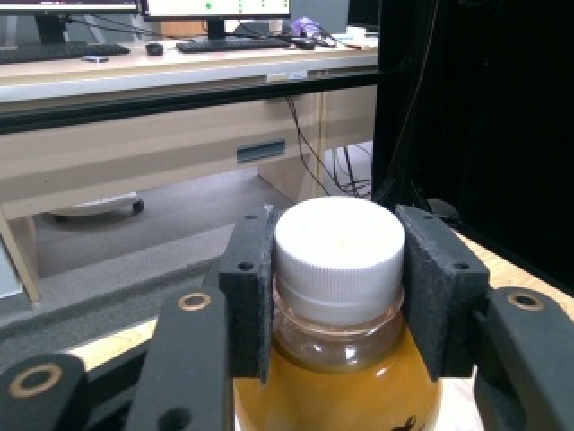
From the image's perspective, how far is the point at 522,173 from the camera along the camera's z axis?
4.382ft

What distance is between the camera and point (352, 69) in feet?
5.09

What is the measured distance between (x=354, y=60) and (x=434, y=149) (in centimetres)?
48.3

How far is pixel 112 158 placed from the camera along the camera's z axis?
130.1 centimetres

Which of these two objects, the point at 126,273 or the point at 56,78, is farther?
the point at 126,273

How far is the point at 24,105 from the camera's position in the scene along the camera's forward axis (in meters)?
1.08

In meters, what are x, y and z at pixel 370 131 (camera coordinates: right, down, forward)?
(0.395, -0.395, 1.839)

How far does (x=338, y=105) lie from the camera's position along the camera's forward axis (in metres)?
1.67

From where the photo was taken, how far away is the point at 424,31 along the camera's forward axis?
1279mm

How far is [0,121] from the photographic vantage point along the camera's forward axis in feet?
2.73

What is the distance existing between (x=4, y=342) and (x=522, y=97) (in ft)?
6.02

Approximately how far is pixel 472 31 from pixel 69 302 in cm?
169.1

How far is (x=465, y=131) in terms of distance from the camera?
4.969ft

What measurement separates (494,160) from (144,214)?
1.53 meters

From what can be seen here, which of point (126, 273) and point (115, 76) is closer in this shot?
point (115, 76)

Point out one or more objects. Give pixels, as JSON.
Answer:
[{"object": "ribbed cap", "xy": [338, 246]}]

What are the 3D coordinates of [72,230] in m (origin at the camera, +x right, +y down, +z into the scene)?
(-0.965, 0.069, 1.764)

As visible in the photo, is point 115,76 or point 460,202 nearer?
point 115,76
